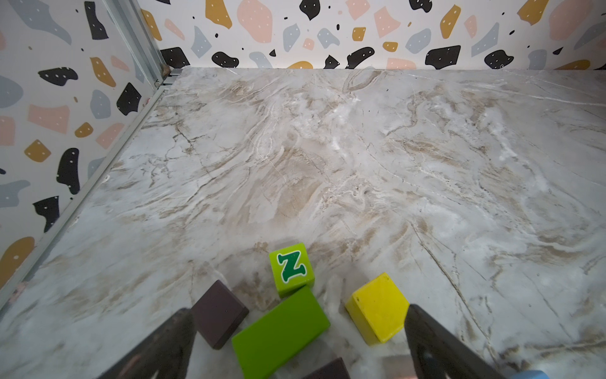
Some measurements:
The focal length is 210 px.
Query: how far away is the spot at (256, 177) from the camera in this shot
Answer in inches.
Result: Roughly 9.2 inches
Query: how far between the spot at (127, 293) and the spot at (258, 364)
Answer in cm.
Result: Roughly 12.0 centimeters
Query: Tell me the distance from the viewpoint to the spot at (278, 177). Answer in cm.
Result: Roughly 23.1 centimeters
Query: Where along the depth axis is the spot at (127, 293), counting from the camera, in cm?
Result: Roughly 16.7 centimeters
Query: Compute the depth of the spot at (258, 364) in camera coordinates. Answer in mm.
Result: Roughly 128 millimeters
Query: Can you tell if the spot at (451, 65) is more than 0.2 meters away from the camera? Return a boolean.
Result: True
